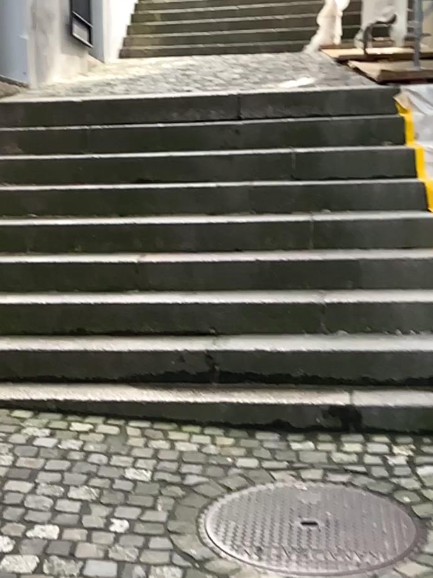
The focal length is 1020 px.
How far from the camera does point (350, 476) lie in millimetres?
3703

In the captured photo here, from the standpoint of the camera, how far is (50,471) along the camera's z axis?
3.61 meters

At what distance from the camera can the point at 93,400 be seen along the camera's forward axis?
4.21 metres

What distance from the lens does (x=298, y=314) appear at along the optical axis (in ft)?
15.7

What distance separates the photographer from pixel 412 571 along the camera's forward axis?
9.76 feet

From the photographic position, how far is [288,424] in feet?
13.6

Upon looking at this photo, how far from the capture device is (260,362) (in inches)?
177

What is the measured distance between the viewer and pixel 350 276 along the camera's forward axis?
5.00m
